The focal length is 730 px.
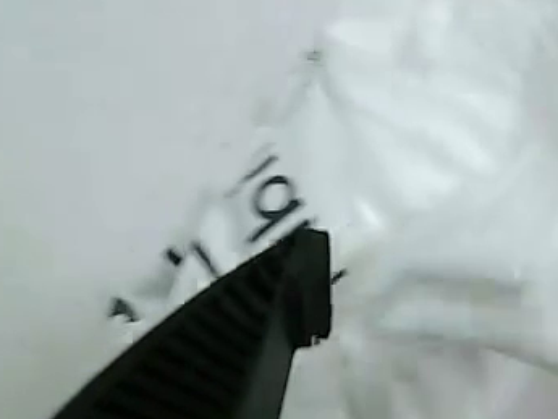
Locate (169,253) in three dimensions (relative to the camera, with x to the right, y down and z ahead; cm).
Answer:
(-3.8, 1.5, 26.4)

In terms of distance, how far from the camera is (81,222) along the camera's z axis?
27.7cm

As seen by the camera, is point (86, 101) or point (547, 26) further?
point (86, 101)

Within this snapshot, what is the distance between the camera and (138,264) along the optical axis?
27.1 cm

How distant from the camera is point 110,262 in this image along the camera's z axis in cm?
27.4

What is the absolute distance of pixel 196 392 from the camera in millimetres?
96

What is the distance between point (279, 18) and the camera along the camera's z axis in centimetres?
25.1

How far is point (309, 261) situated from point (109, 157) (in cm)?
16.3

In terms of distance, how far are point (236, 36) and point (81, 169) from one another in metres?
0.075

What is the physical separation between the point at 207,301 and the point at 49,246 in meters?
0.184

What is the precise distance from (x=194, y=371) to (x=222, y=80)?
0.171 meters

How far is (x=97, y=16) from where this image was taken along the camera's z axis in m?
0.269

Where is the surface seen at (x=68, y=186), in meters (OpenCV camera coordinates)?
(-0.076, -0.009, 0.278)

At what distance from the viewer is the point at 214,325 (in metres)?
0.108

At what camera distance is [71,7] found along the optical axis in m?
0.272

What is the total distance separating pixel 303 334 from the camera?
0.408 ft

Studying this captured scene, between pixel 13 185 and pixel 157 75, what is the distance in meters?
0.070

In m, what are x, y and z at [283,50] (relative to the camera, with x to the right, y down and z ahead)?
(0.001, -0.055, 0.251)

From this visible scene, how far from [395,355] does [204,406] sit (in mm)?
146
